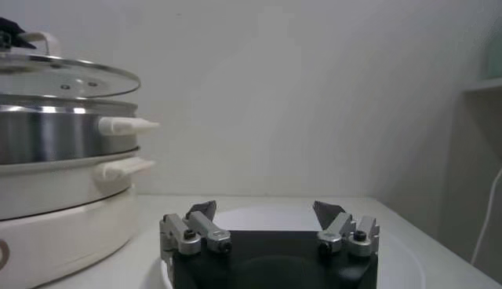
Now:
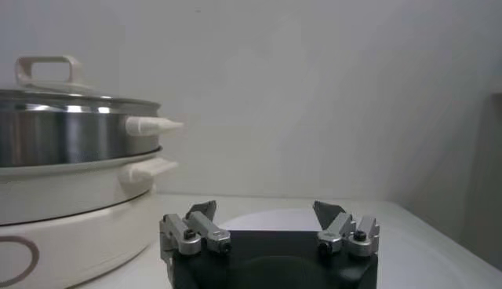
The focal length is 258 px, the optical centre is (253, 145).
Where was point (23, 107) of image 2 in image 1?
out of view
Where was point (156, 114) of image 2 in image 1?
[133, 114]
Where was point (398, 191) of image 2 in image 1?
[377, 189]
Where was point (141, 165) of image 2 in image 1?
[116, 163]
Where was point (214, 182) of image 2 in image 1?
[198, 183]
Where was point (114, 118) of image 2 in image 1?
[89, 119]
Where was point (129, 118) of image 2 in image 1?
[102, 119]
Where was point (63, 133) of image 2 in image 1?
[35, 132]
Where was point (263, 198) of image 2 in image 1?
[247, 198]
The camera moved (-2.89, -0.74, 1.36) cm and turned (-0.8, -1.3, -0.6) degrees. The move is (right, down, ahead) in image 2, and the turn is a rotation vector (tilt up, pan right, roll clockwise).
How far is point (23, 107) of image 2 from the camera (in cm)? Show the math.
Same point in image 1: out of view, so can't triangulate
Depth: about 24.4 cm
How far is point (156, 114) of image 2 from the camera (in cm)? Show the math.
Same point in image 1: (133, 114)
Lens distortion: small
Corrected for the turn = (133, 114) rotated by (0.8, 1.3, 0.6) degrees = (140, 109)
Parallax in x = 140 - 156 = -16 px
Pixels from centre = 140 - 253 = -113 px
Depth = (focal length * move right - pixels from centre * move ahead) / parallax = (258 * (-2.89) - (-113) * 1.36) / (-16) = (-745.62 - (-153.68)) / (-16) = -591.94 / (-16) = 37.0 cm
